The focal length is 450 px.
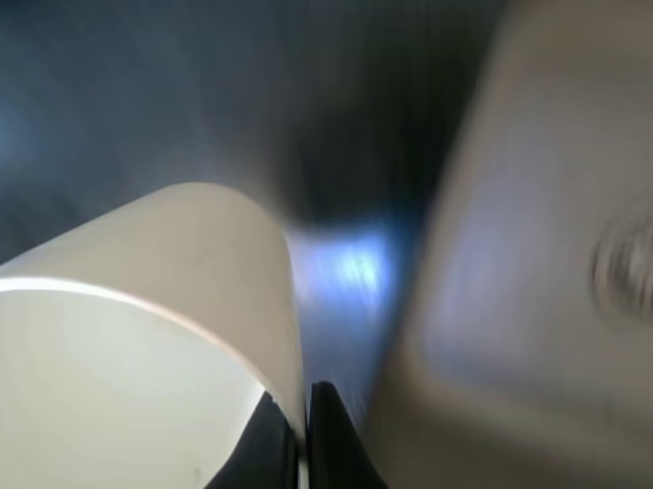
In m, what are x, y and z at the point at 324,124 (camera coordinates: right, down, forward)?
(-0.001, -0.057, 0.212)

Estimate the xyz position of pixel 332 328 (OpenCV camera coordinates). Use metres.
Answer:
(0.003, 0.044, 0.235)

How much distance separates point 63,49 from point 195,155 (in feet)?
0.29

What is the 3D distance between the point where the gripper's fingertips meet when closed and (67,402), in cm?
6.6

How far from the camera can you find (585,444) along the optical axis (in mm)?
228

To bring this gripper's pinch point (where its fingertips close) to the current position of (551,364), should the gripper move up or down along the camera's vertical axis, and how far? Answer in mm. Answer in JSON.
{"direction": "down", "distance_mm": 27}

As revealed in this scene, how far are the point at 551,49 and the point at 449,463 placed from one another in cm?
20.8

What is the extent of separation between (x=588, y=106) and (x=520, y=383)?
5.23 inches

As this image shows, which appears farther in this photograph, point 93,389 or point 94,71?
point 94,71

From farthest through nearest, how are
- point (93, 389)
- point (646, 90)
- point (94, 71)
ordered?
point (94, 71) → point (646, 90) → point (93, 389)

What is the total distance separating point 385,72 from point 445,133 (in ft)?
0.13

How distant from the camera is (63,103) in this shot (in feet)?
0.75

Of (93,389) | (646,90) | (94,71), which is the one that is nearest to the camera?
(93,389)

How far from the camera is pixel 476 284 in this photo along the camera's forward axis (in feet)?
0.72

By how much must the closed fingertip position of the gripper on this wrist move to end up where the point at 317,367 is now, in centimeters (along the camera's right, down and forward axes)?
(0.1, 3.5, 14.2)

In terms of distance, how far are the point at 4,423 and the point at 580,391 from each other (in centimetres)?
23.6

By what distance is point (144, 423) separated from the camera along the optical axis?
0.12 meters

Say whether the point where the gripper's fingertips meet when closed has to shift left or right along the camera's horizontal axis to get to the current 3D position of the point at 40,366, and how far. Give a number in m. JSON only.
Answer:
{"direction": "left", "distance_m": 0.069}

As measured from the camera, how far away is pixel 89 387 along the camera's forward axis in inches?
4.65

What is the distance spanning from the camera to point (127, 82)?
22.0 cm

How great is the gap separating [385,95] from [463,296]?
0.336 ft

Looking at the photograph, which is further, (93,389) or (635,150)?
(635,150)

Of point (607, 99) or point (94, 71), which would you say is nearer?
point (607, 99)

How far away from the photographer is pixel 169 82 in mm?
217

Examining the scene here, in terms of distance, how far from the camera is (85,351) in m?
0.12

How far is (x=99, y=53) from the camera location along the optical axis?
0.718 feet

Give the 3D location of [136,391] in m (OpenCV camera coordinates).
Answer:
(-0.053, 0.041, 0.121)
